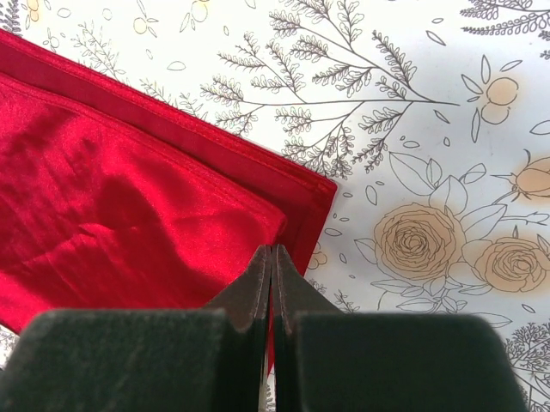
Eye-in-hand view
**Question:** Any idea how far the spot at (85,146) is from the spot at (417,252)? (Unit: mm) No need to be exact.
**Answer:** I get 205 mm.

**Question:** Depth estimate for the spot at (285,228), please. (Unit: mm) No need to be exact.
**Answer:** Depth: 181 mm.

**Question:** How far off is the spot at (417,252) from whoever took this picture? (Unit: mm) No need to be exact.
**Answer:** Around 160 mm.

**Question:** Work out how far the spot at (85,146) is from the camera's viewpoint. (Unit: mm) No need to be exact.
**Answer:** 213 mm, roughly.

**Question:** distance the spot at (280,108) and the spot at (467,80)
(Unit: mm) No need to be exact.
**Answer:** About 80 mm apart.

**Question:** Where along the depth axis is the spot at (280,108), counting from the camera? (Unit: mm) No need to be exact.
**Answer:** 163 mm or so.

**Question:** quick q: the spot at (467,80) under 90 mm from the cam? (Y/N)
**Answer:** N

